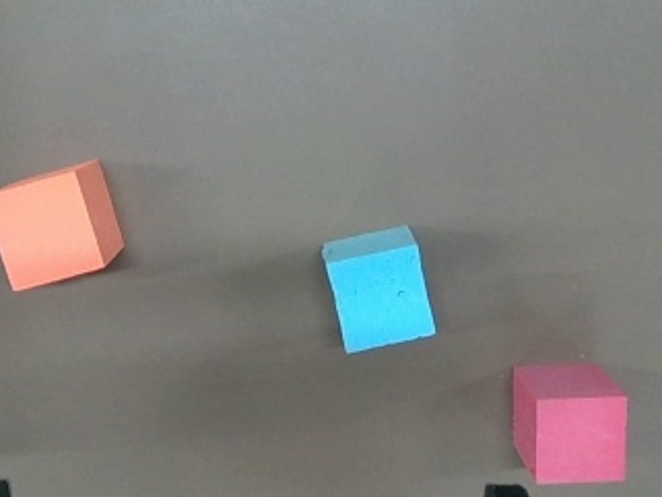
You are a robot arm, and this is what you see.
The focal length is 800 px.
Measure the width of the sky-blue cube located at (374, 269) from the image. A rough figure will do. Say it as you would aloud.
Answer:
Six centimetres
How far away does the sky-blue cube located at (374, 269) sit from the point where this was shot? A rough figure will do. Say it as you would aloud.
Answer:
Forty-nine centimetres
